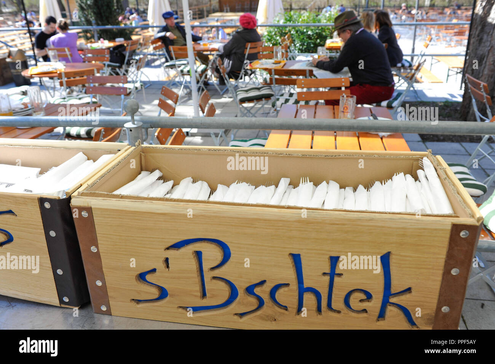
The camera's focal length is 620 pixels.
Give the depth of the orange wooden table top located at [333, 135] relative to the camera. Measure in feet.
Answer: 12
closer one? the spot at pixel [223, 226] / the spot at pixel [318, 160]
Answer: spot at pixel [223, 226]
Tell me how far into the scene the spot at pixel [421, 306] sits, measured from the camera. Measure in feet.
Answer: 7
The spot at pixel [205, 270] is how far from the camera (feet)?
Answer: 7
How far is the orange wooden table top located at [333, 135] to the spot at pixel [421, 306] (feet)?
Answer: 5
